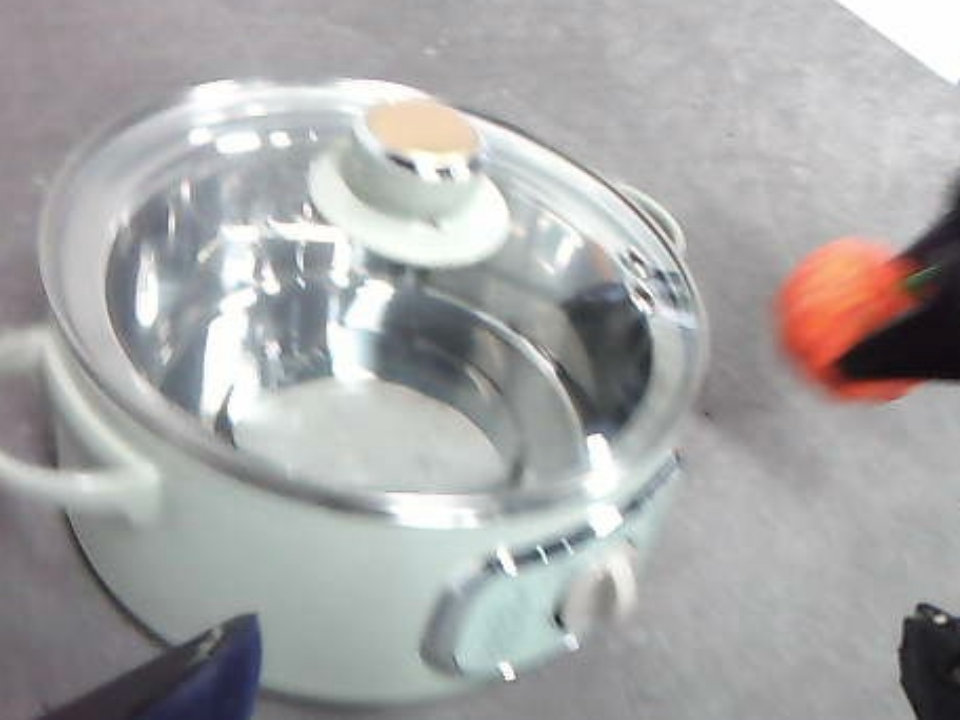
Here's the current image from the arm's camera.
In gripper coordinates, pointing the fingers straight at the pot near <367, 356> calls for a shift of 11.1 cm left and 5.4 cm down.
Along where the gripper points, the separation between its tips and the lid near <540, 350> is 33.9 cm.
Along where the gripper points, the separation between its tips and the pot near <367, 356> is 35.4 cm.
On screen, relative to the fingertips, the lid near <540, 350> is higher.
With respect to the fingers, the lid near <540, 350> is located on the left.
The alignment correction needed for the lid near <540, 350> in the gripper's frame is 2.3 cm left and 4.7 cm down.
